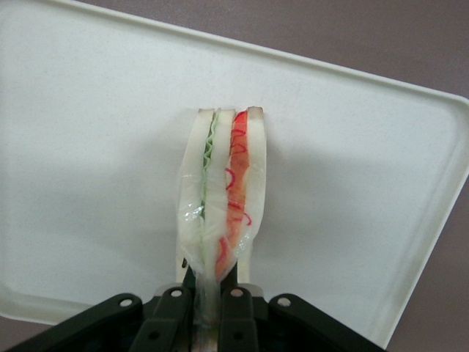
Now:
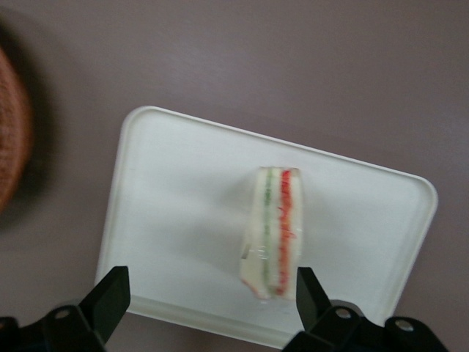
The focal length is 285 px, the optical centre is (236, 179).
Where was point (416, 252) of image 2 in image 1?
[445, 213]
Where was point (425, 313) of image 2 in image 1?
[452, 296]
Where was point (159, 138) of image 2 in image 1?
[32, 47]
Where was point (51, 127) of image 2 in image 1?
out of view
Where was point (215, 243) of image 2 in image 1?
[148, 215]
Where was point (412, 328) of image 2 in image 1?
on the gripper
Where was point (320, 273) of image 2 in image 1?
[306, 251]
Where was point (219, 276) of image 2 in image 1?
[159, 263]
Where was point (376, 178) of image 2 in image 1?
[389, 102]
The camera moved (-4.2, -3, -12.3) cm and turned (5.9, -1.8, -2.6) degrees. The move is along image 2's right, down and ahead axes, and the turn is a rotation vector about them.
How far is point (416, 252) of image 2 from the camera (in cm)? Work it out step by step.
Same point in image 1: (445, 213)
Lens distortion: small
Without the rotation = (445, 213) rotated by (-5.9, 1.8, 2.6) degrees = (461, 255)
Disparity in x = 461 − 416 = 45 px
Pixels from centre = 461 − 236 = 225 px
Depth = (focal length × move right − pixels from centre × move ahead) ÷ disparity = (285 × (-4.2) − 225 × (-12.3)) ÷ 45 = (-1197 − (-2767.5)) ÷ 45 = 1570.5 ÷ 45 = 34.9 cm
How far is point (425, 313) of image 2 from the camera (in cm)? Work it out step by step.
Same point in image 1: (452, 296)
Lens distortion: small
Without the rotation = (452, 296) rotated by (-5.9, 1.8, 2.6) degrees = (472, 346)
Disparity in x = 472 − 425 = 47 px
Pixels from centre = 472 − 236 = 236 px
Depth = (focal length × move right − pixels from centre × move ahead) ÷ disparity = (285 × (-4.2) − 236 × (-12.3)) ÷ 47 = (-1197 − (-2902.8)) ÷ 47 = 1705.8 ÷ 47 = 36.3 cm
